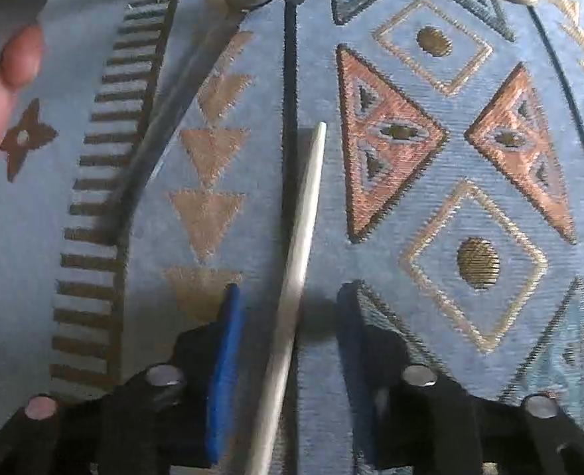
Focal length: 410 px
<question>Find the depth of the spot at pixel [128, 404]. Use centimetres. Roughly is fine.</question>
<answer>roughly 7 cm</answer>
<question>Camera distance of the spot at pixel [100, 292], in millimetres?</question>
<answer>roughly 137 mm</answer>
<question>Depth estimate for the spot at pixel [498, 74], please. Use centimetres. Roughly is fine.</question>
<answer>roughly 16 cm</answer>
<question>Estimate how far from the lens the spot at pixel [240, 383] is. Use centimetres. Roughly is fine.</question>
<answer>roughly 13 cm</answer>
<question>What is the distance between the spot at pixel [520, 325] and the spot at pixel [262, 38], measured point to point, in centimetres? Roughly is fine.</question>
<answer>roughly 16 cm</answer>
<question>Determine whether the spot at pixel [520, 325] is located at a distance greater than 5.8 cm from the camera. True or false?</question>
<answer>true</answer>
